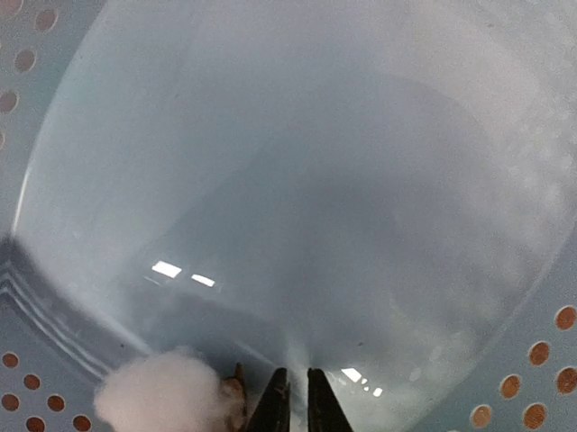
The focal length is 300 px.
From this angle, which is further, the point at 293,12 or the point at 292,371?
the point at 292,371

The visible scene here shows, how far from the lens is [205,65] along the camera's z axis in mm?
80

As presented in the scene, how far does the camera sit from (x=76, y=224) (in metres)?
0.09

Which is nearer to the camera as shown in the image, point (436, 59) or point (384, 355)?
point (436, 59)

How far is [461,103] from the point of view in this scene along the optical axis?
78mm

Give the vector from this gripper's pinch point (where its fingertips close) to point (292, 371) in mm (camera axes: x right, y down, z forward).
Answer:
(-2, -1, 6)

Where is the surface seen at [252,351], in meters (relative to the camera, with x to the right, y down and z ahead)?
(-0.015, 0.044, 0.098)

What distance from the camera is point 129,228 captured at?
0.09 meters

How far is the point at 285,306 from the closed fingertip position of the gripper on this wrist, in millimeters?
27

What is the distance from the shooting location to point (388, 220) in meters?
0.09

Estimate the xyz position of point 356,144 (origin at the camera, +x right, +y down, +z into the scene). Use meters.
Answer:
(0.017, -0.023, 0.083)

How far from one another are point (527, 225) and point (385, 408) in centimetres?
8.7

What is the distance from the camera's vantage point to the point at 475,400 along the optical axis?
7.9cm

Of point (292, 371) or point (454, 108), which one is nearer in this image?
point (454, 108)

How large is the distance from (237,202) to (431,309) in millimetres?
71

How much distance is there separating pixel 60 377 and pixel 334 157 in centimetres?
13.8

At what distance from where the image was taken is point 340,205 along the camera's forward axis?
0.09 m

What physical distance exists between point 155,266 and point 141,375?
0.05m

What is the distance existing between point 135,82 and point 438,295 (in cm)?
12.1

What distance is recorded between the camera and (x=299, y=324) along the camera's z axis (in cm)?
9.5

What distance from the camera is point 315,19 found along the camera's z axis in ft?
0.25

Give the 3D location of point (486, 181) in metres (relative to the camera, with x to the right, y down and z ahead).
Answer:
(0.060, -0.014, 0.082)

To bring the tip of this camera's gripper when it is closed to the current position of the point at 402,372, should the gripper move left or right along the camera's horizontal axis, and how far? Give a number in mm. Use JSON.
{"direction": "right", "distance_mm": 38}

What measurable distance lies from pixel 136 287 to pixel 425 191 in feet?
0.33
